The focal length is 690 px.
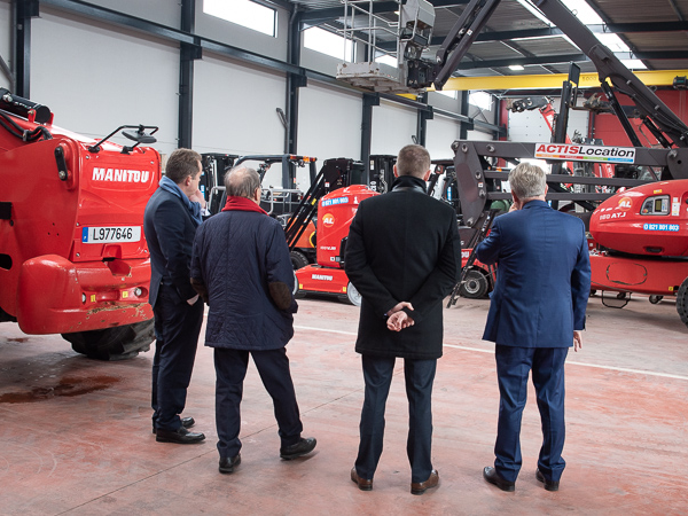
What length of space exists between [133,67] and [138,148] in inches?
407

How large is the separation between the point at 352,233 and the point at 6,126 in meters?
3.18

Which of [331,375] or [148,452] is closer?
[148,452]

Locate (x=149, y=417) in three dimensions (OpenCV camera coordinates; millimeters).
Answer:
(-1299, 1072, 4696)

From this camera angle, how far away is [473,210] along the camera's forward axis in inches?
398

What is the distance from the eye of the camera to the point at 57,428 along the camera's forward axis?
4.45 m

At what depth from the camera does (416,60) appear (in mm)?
10570

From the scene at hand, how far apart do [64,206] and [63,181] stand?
0.17m

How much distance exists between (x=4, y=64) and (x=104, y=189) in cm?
875

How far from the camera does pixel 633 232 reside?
841 cm

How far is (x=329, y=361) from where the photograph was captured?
633 centimetres

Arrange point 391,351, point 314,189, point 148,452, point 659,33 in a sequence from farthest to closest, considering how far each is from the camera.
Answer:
point 659,33
point 314,189
point 148,452
point 391,351

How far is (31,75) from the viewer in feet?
41.4

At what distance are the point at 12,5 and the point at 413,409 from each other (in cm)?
1190

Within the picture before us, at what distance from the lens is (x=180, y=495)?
3.46 m

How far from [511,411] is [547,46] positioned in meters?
21.4

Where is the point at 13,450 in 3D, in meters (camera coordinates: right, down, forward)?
(-1.90, 1.10, 4.06)

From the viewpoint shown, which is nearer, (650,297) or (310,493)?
(310,493)

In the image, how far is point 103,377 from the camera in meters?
5.66

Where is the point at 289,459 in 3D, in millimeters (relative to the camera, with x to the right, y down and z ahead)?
(-307, 1140, 3934)

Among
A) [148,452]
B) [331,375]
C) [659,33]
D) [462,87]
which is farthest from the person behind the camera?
[462,87]

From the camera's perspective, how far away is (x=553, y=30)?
19824mm

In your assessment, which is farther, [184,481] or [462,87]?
[462,87]
